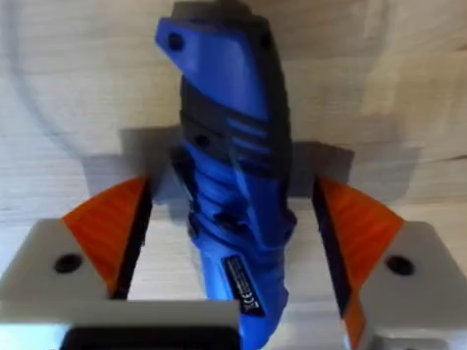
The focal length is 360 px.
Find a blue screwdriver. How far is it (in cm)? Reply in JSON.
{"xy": [221, 89], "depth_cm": 13.6}
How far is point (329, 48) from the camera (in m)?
0.165
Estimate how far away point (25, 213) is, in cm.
21.0
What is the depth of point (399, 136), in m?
0.191
